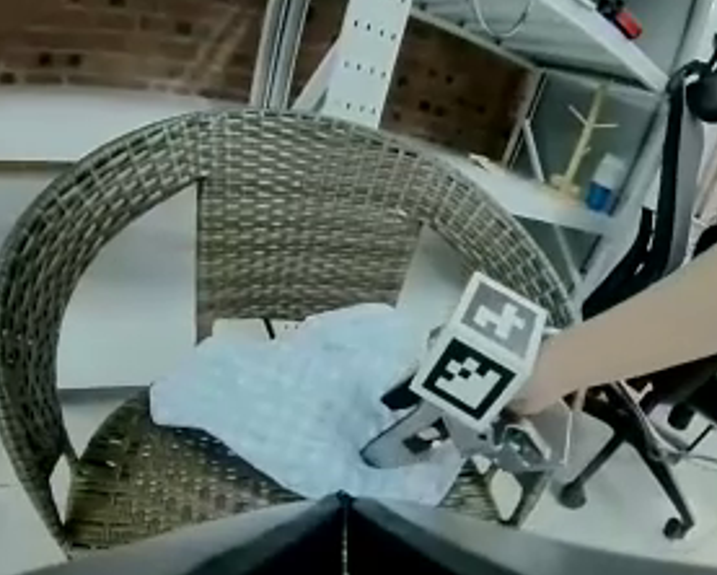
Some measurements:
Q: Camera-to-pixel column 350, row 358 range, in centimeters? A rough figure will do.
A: 44
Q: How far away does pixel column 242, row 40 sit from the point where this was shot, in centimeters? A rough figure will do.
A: 98
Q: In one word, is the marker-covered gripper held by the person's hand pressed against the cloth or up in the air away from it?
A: Against
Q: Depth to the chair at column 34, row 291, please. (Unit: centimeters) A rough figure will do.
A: 25
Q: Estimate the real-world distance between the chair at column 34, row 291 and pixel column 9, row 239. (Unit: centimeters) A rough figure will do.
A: 5
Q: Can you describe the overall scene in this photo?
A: A woven armchair with a pale, light blue cloth on its seat fills most of the view. A person's arm reaches in from the right, holding a gripper device with black-and-white square markers over the cloth. Behind are a brick wall, white metal shelving and part of a black wheeled chair.
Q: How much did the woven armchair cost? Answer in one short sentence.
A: The photo can't tell me its price.
